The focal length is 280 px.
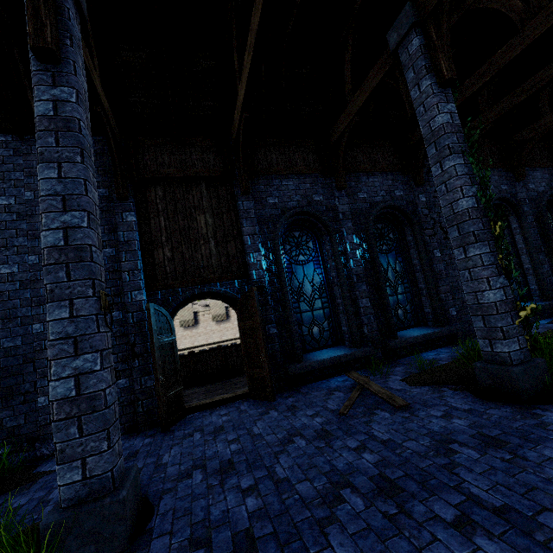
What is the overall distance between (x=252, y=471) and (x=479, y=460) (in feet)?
8.61

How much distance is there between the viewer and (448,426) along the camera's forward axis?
381 cm

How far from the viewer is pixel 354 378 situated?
20.3 feet

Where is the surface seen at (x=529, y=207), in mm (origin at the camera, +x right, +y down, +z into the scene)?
(9869, -2682, 10797)

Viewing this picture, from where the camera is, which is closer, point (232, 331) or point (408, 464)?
point (408, 464)

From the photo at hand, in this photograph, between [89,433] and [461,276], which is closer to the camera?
[89,433]

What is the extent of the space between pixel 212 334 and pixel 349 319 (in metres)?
21.1

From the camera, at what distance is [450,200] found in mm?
4855

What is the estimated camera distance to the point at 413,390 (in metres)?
5.38

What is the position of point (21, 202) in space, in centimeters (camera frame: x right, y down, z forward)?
(-572, -165, 619)

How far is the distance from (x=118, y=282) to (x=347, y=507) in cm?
614

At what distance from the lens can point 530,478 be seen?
2.60 meters

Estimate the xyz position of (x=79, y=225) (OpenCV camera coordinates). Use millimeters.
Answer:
(-2202, -576, 3098)

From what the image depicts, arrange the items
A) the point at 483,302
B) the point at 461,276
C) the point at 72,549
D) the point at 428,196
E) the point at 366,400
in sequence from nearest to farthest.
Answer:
the point at 72,549
the point at 483,302
the point at 461,276
the point at 366,400
the point at 428,196

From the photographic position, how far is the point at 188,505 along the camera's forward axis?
3.15 metres

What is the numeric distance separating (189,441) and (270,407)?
1.77 m

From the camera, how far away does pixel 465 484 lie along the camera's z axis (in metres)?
2.68

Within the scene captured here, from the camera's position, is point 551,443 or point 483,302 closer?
point 551,443

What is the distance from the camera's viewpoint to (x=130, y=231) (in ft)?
21.8

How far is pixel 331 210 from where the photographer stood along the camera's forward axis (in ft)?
27.5

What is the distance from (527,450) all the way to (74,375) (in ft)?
16.0

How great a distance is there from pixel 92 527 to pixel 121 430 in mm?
3826

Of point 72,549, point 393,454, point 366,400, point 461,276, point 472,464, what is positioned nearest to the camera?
point 72,549
